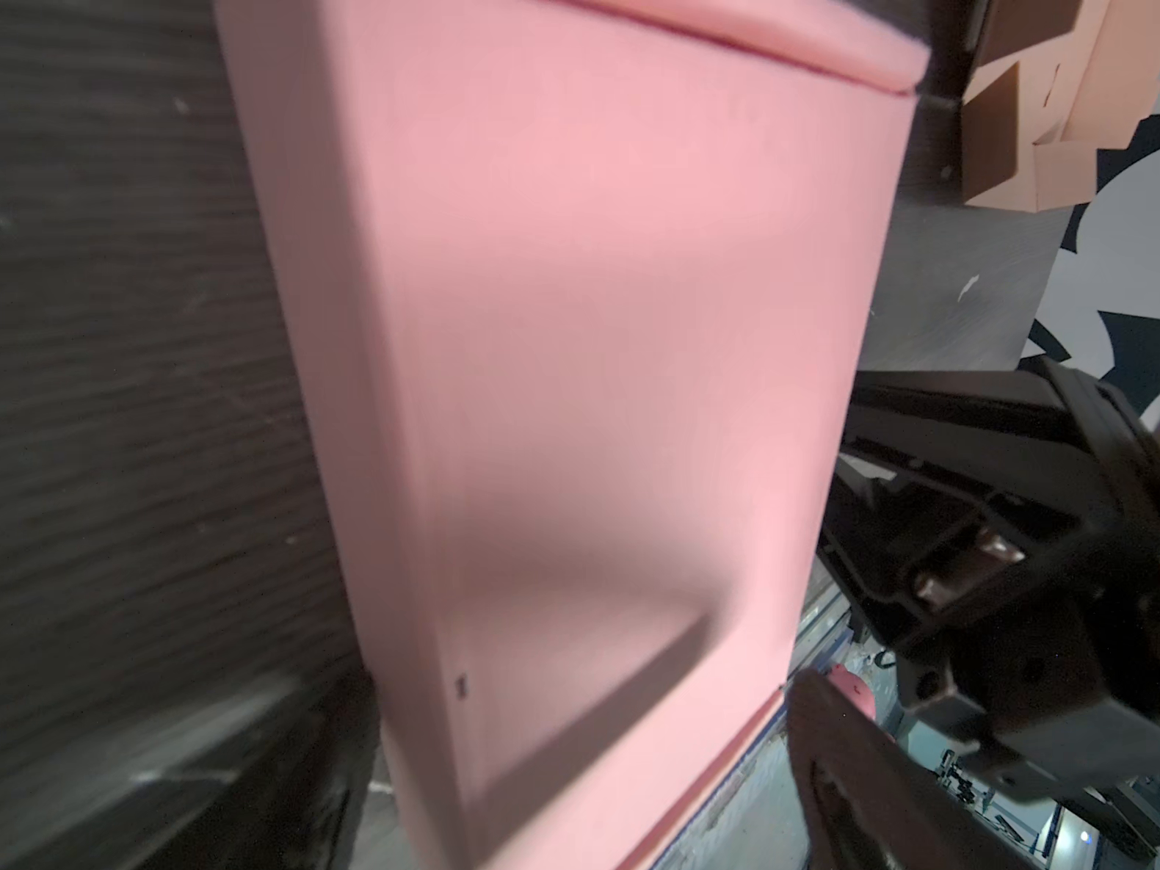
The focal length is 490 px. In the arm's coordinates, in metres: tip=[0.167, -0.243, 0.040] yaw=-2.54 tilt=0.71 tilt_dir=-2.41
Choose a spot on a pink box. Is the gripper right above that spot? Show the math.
Pink box: pixel (575, 203)
Where the gripper would land: (572, 705)
Offset right in the picture ≈ -0.004 m
Offset up in the picture ≈ 0.083 m
Picture right, in the arm's axes = (cos(yaw), sin(yaw)) = (cos(-2.54), sin(-2.54)) = (-0.824, -0.566)
Picture up, in the arm's axes = (-sin(yaw), cos(yaw)) = (0.566, -0.824)
Move = offset right * picture right + offset up * picture up = -0.004 * (-0.824, -0.566) + 0.083 * (0.566, -0.824) = (0.050, -0.066) m
Goal = tip + move = (0.167, -0.243) + (0.050, -0.066) = (0.217, -0.309) m
Length of the move = sqrt(0.050^2 + (-0.066)^2) = 0.083 m
Lined up (within 0.02 m)? 0.083 >= 0.02, so no
